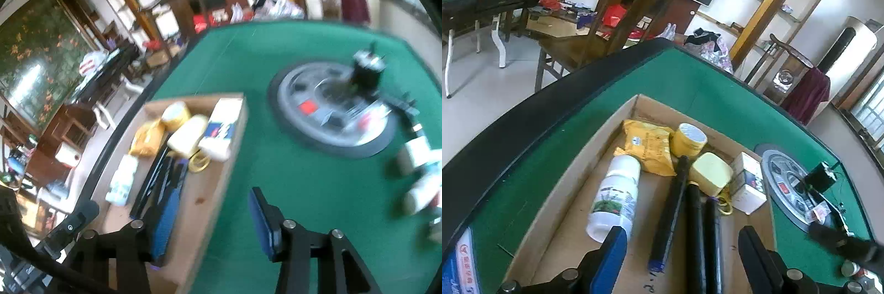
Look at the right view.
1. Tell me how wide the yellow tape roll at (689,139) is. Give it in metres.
0.039 metres.
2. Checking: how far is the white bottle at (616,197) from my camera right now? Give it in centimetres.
15.6 centimetres.
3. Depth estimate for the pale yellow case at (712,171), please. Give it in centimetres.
25.1 centimetres.
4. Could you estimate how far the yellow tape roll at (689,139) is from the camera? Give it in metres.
0.253 metres.
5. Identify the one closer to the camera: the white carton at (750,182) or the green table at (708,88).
The white carton.
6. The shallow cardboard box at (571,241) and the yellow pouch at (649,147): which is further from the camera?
The yellow pouch.
